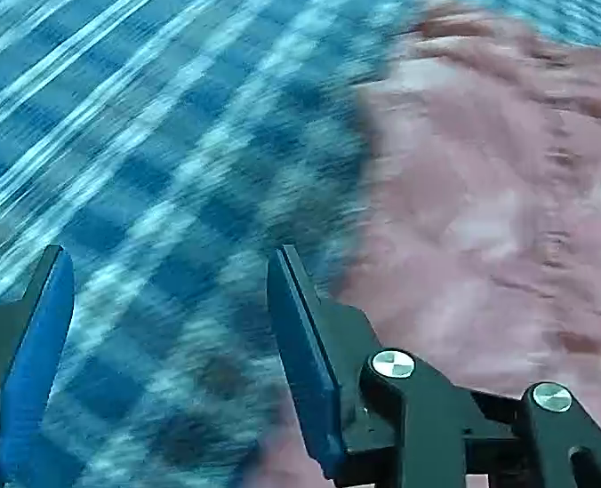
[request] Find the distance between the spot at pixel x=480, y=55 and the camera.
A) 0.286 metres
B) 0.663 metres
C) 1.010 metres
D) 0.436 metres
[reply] A
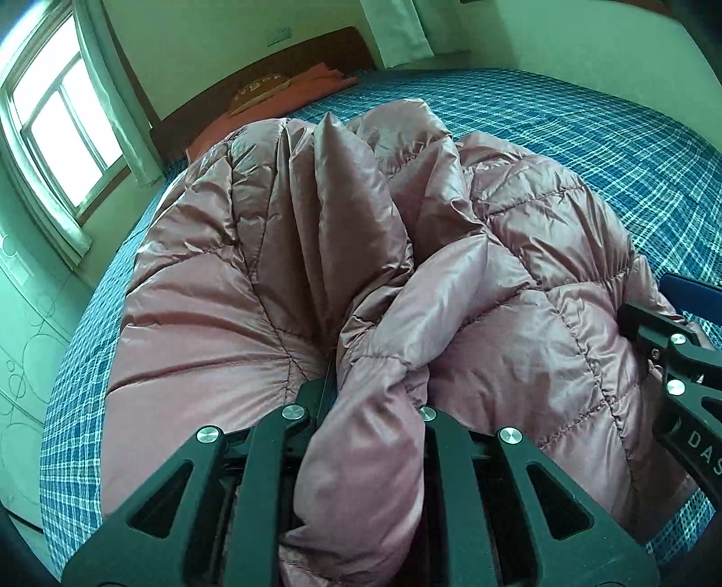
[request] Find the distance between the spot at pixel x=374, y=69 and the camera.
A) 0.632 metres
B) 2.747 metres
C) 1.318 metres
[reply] C
